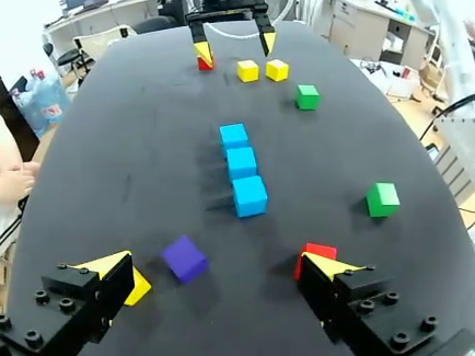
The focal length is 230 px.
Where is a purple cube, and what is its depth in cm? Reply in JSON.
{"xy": [184, 259], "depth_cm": 19.3}
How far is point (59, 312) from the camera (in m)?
0.046
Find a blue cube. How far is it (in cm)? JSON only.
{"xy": [250, 188], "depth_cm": 23.3}
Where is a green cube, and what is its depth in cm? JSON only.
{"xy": [383, 199], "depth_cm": 21.0}
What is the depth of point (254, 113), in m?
0.352
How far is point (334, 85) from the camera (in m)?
0.399
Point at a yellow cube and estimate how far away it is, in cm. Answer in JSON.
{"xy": [276, 68], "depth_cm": 38.7}
